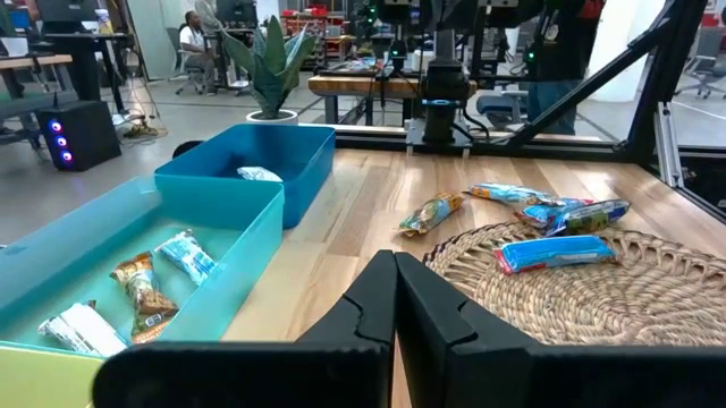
Figure out whether the surface at <383, 78> or the surface at <376, 60> is nearer the camera. Answer in a sentence.
When the surface at <376, 60> and the surface at <383, 78> are compared by distance to the camera, the closer is the surface at <383, 78>.
Figure out whether the surface at <490, 201> or the surface at <545, 282> is nearer the camera. Answer in a sentence.
When the surface at <545, 282> and the surface at <490, 201> are compared by distance to the camera, the closer is the surface at <545, 282>.
Depth to the surface at <3, 163>, please. A rough figure will do. Answer in a sentence.
The z-distance from the camera to the surface at <3, 163> is 3.2 metres.
Please tell me the depth of the surface at <72, 115> as seen from the camera. A rough figure will do. Answer in a sentence.
The z-distance from the camera to the surface at <72, 115> is 2.9 metres.
